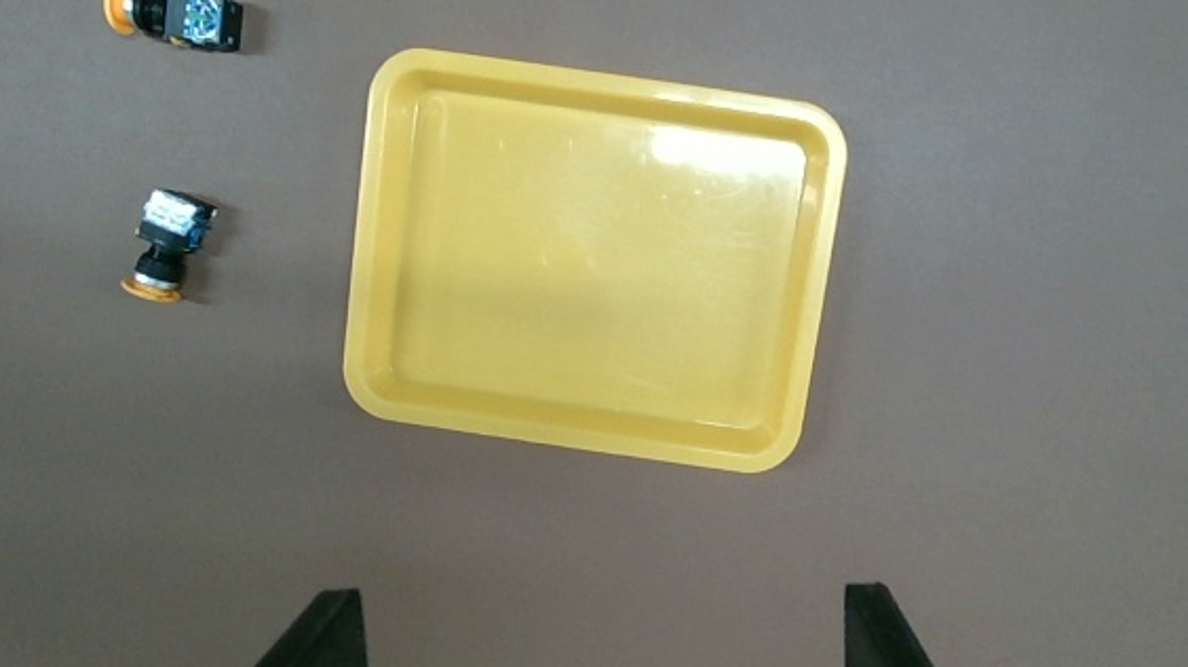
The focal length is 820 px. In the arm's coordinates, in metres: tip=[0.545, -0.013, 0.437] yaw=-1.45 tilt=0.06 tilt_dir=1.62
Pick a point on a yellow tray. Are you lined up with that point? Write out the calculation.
Yellow tray: pixel (596, 258)
Spot straight below the gripper: (672, 316)
Error right in the picture ≈ -0.055 m
Error up in the picture ≈ 0.043 m
Picture right, in the arm's axes = (cos(yaw), sin(yaw)) = (cos(-1.45), sin(-1.45)) = (0.121, -0.993)
Picture up, in the arm's axes = (-sin(yaw), cos(yaw)) = (0.993, 0.121)
Move = error right × picture right + error up × picture up = -0.055 × (0.121, -0.993) + 0.043 × (0.993, 0.121) = (0.036, 0.060) m
Target = tip + move = (0.545, -0.013) + (0.036, 0.060) = (0.581, 0.047) m
Distance to move = √(0.036² + 0.060²) = 0.070 m
Lined up (within 0.02 m)? 0.070 ≥ 0.02, so no
